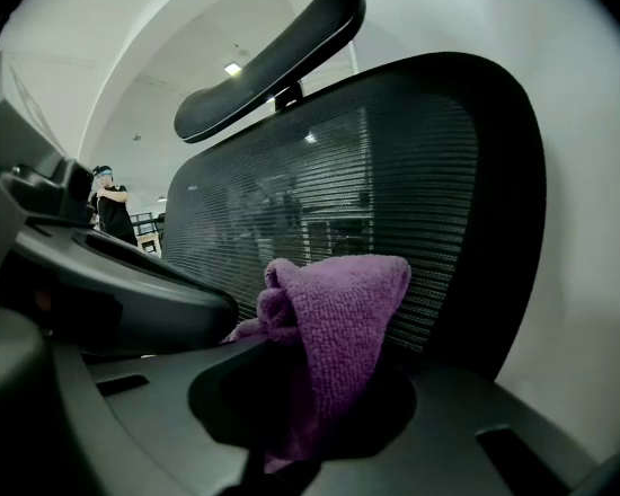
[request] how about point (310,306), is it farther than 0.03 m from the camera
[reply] Yes
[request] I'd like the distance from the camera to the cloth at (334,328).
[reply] About 0.061 m
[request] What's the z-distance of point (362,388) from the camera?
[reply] About 0.057 m
